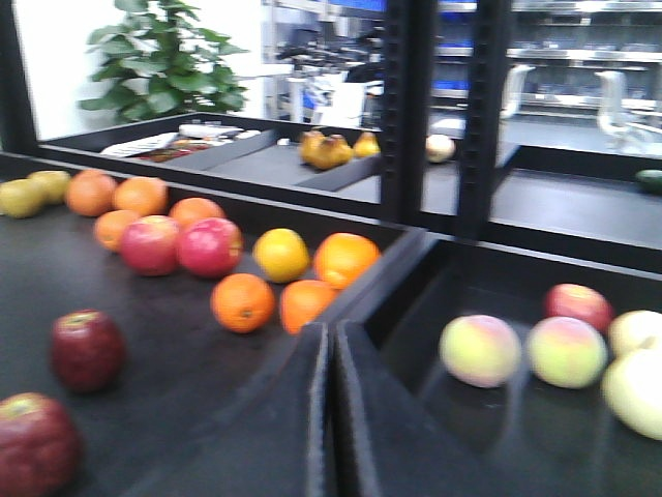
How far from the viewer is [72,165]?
1.302 metres

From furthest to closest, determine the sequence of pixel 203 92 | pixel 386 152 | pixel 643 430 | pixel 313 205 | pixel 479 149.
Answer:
pixel 203 92
pixel 313 205
pixel 386 152
pixel 479 149
pixel 643 430

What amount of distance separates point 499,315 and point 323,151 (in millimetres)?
829

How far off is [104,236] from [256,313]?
14.88 inches

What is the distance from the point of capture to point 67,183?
1140mm

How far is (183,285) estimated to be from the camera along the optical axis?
0.786 m

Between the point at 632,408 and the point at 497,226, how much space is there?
1.316 feet

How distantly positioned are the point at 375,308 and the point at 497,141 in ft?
1.200

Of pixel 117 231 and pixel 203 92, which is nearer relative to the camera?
pixel 117 231

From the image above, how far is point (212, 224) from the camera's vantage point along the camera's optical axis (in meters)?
0.782

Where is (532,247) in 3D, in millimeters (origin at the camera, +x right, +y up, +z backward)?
(333, -25, -838)

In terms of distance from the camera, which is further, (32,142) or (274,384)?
(32,142)

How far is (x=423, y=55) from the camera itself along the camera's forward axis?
2.634 feet

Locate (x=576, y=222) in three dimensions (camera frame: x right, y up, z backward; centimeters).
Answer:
(50.9, 2.2, -105.6)

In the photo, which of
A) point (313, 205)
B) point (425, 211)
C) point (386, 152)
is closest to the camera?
point (386, 152)

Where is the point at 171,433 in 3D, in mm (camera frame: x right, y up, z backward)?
(-150, -192, -494)

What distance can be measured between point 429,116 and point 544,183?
24.91 inches

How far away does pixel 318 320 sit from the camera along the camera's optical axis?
1.835 feet

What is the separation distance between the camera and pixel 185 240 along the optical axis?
76.8cm

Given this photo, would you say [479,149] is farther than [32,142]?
No

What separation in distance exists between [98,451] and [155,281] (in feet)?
1.160

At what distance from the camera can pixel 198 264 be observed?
2.506 feet

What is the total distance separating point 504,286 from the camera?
77.7 centimetres
